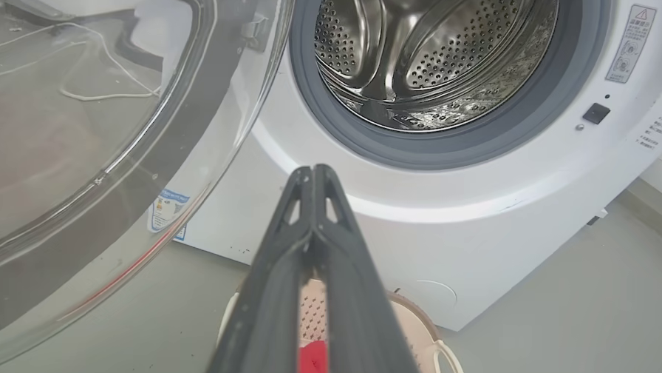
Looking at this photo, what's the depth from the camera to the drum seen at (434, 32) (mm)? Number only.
748
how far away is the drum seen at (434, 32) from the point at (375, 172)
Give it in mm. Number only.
410
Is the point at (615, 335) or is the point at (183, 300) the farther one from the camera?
point at (615, 335)
